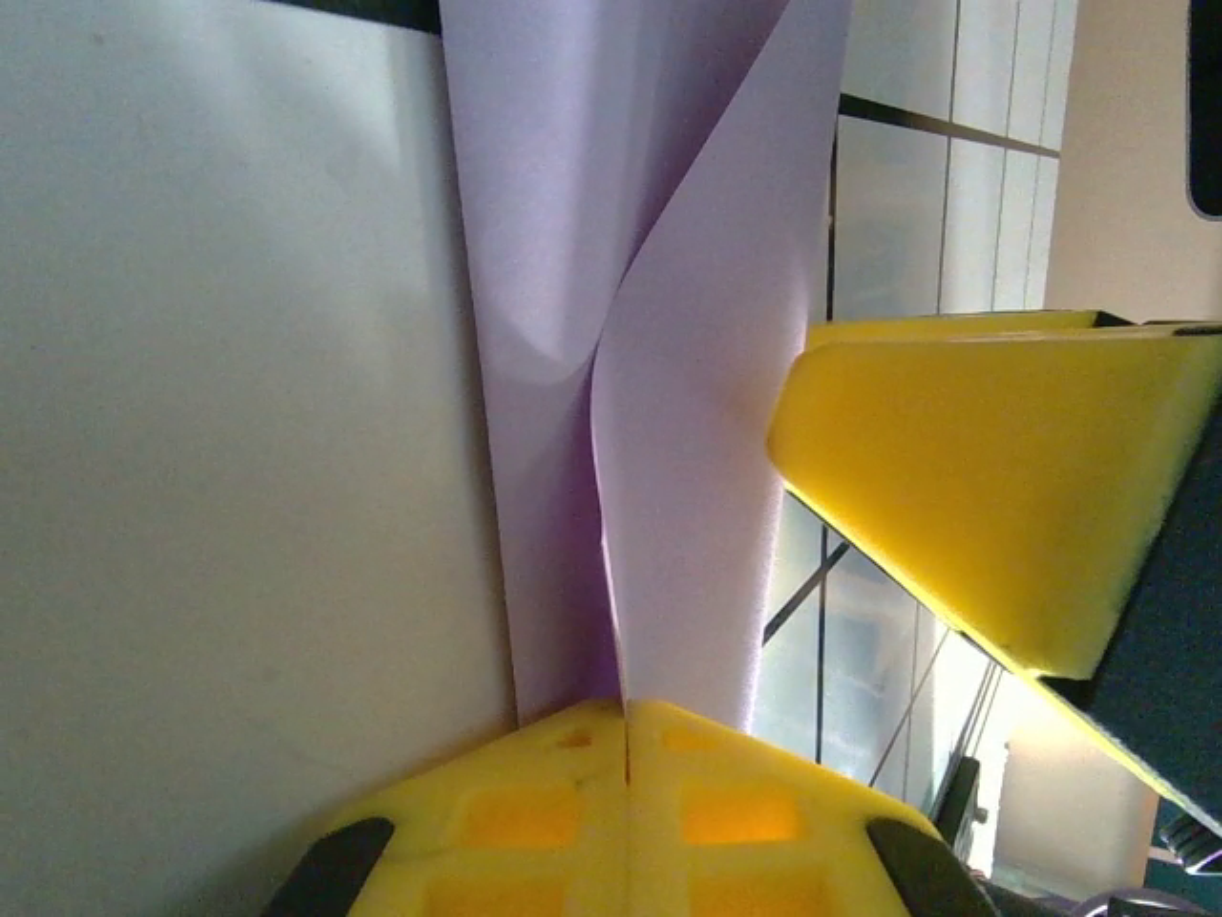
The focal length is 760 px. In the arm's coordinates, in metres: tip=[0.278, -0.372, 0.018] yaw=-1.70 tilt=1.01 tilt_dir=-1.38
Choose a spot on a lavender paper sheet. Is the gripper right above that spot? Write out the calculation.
Lavender paper sheet: at (642, 142)
Spot straight below the gripper: (565, 719)
Offset right in the image ≈ 0.010 m
Offset up in the image ≈ 0.072 m
Image right, in the arm's axes = (cos(yaw), sin(yaw)) = (cos(-1.70), sin(-1.70)) = (-0.129, -0.992)
Image up, in the arm's axes = (-sin(yaw), cos(yaw)) = (0.992, -0.129)
Move = offset right × image right + offset up × image up = 0.010 × (-0.129, -0.992) + 0.072 × (0.992, -0.129) = (0.070, -0.019) m
Goal = tip + move = (0.278, -0.372) + (0.070, -0.019) = (0.348, -0.391) m
Length of the move = √(0.070² + (-0.019)²) = 0.073 m
Lined up (within 0.02 m)? 0.073 ≥ 0.02, so no
